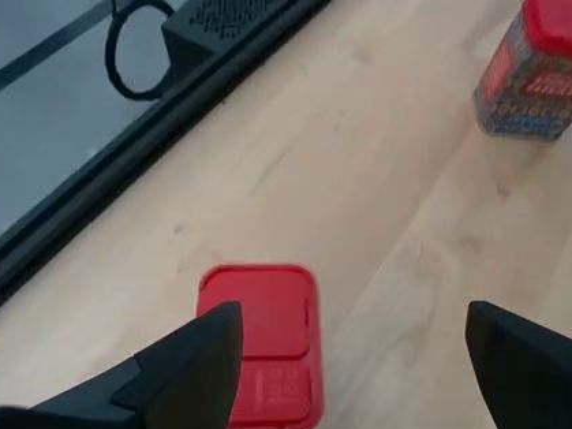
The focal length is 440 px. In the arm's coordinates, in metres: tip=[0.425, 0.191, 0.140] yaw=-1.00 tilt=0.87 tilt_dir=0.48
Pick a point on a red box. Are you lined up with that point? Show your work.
Red box: pixel (277, 403)
Where the gripper would land if it went straight down: (325, 384)
Gap right in the image ≈ -0.017 m
Gap up in the image ≈ -0.008 m
Image right, in the arm's axes = (cos(yaw), sin(yaw)) = (cos(-1.00), sin(-1.00)) = (0.540, -0.841)
Image up, in the arm's axes = (-sin(yaw), cos(yaw)) = (0.841, 0.540)
Move = gap right * image right + gap up * image up = -0.017 * (0.540, -0.841) + (-0.008) * (0.841, 0.540) = (-0.016, 0.010) m
Goal = tip + move = (0.425, 0.191) + (-0.016, 0.010) = (0.409, 0.201) m
Distance to move = sqrt((-0.016)^2 + 0.010^2) = 0.019 m
Lined up (within 0.02 m)? 0.019 < 0.02, so yes
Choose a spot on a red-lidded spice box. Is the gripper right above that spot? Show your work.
Red-lidded spice box: pixel (565, 47)
Where the gripper would land if it went straight down: (325, 384)
Gap right in the image ≈ 0.143 m
Gap up in the image ≈ 0.192 m
Image right, in the arm's axes = (cos(yaw), sin(yaw)) = (cos(-1.00), sin(-1.00)) = (0.540, -0.841)
Image up, in the arm's axes = (-sin(yaw), cos(yaw)) = (0.841, 0.540)
Move = gap right * image right + gap up * image up = 0.143 * (0.540, -0.841) + 0.192 * (0.841, 0.540) = (0.239, -0.017) m
Goal = tip + move = (0.425, 0.191) + (0.239, -0.017) = (0.664, 0.174) m
Distance to move = sqrt(0.239^2 + (-0.017)^2) = 0.240 m
Lined up (within 0.02 m)? 0.240 >= 0.02, so no
